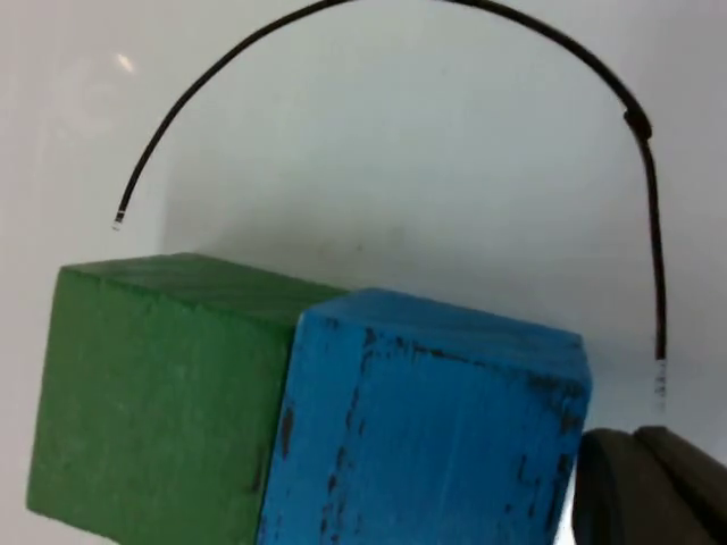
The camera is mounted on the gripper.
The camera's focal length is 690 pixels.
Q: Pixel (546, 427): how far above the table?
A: About 2.1 inches.
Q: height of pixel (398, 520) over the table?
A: About 2.1 inches.
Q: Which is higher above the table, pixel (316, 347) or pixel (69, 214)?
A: Pixel (316, 347).
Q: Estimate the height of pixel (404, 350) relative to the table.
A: About 2.1 inches.
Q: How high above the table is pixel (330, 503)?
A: About 2.1 inches.
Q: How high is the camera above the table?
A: About 6.5 inches.
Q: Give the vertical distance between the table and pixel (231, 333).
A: About 2.0 inches.
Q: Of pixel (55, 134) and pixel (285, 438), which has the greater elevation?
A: Pixel (285, 438).
